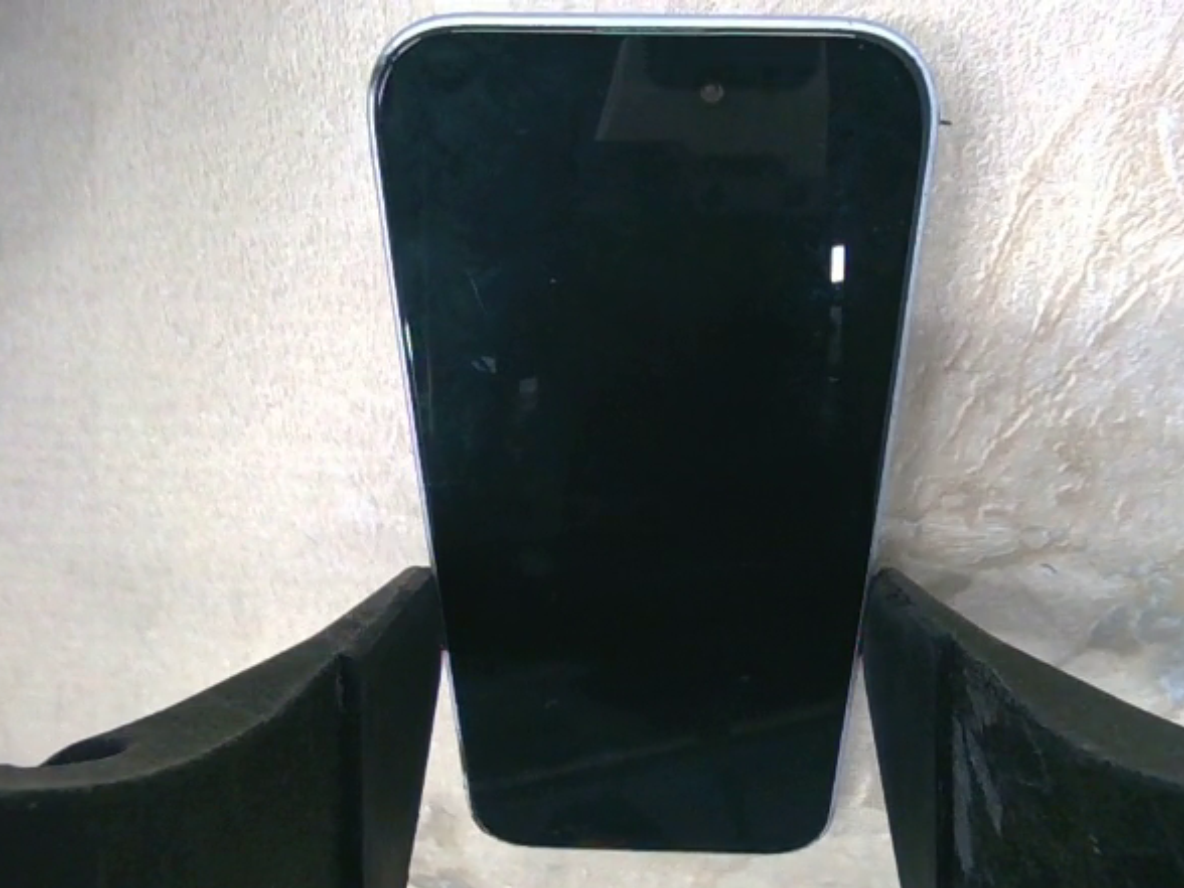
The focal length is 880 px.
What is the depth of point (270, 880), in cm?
8.1
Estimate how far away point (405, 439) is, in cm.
16.3
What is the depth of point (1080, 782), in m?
0.07
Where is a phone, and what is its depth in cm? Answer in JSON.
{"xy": [657, 172], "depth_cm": 10.9}
